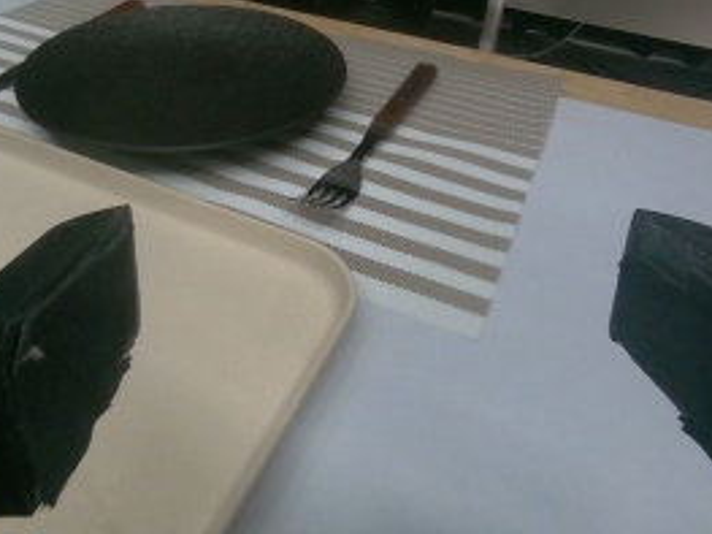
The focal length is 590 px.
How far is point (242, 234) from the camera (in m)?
0.28
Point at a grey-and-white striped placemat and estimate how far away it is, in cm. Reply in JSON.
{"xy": [423, 237], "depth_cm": 29.2}
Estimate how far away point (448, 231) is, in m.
0.30
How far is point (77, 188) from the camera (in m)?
0.31
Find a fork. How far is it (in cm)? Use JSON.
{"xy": [334, 191], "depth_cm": 31.8}
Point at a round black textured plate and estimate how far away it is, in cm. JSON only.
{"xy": [174, 77], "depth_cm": 40.2}
